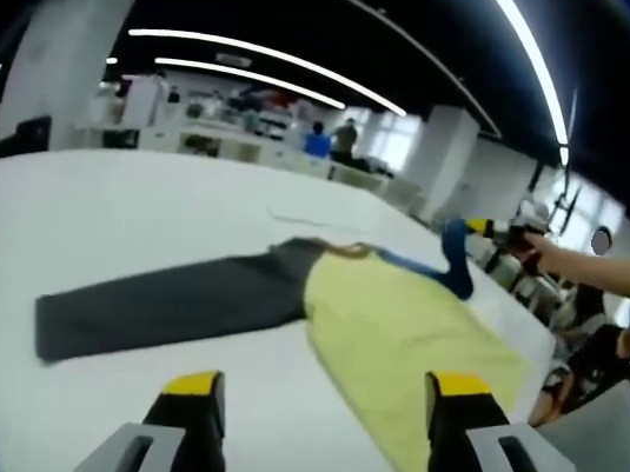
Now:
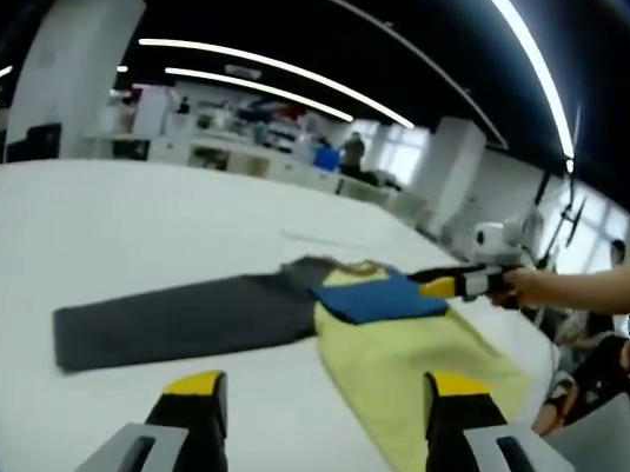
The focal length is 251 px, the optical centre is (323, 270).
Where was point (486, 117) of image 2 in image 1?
[480, 105]
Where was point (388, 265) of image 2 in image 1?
[380, 247]
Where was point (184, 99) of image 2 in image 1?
[174, 88]
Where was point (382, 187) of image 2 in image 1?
[374, 174]
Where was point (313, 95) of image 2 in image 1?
[305, 83]
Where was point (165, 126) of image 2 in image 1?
[155, 116]
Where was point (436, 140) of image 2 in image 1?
[428, 128]
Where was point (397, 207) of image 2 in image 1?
[389, 194]
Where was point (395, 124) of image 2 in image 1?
[387, 111]
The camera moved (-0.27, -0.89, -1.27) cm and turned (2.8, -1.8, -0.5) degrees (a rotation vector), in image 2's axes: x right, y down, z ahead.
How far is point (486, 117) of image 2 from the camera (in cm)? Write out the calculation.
Match in image 1: (480, 105)
Lens distortion: too large to triangulate
Depth ≈ 285.4 cm
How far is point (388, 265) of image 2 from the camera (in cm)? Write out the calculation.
Match in image 1: (380, 247)
Lens distortion: small
Corrected for the turn = (380, 247) rotated by (-2.8, 1.8, 0.5) degrees = (388, 260)
Parallax in y = 260 − 265 = -5 px, too small to triangulate
Depth ≈ 58.1 cm
